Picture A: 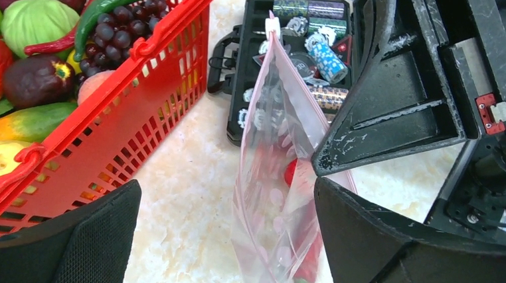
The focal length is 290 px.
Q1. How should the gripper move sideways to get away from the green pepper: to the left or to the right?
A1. Right.

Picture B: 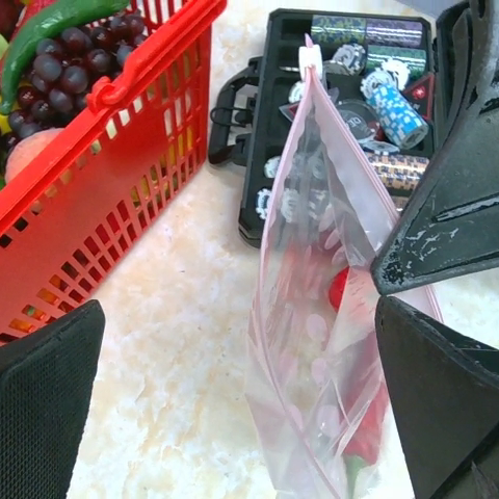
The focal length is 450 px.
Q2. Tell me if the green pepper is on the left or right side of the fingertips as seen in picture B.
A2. Left.

